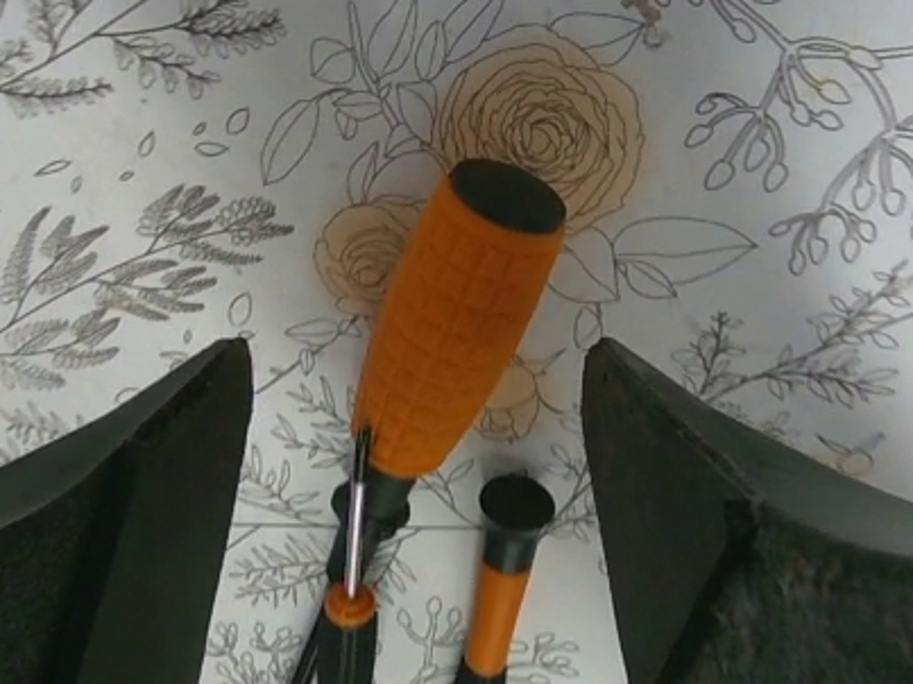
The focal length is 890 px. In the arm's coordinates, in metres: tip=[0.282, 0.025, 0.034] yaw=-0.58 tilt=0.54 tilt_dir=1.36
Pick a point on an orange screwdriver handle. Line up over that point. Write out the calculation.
Orange screwdriver handle: pixel (472, 272)
Spot straight below the gripper: (423, 341)
Gap right in the image ≈ 0.009 m
Gap up in the image ≈ 0.014 m
Image right, in the arm's axes = (cos(yaw), sin(yaw)) = (cos(-0.58), sin(-0.58)) = (0.836, -0.548)
Image up, in the arm's axes = (-sin(yaw), cos(yaw)) = (0.548, 0.836)
Move = gap right × image right + gap up × image up = 0.009 × (0.836, -0.548) + 0.014 × (0.548, 0.836) = (0.015, 0.007) m
Goal = tip + move = (0.282, 0.025) + (0.015, 0.007) = (0.297, 0.032) m
Distance to move = √(0.015² + 0.007²) = 0.017 m
Lined up before moving (within 0.02 m)? 0.017 < 0.02, so yes
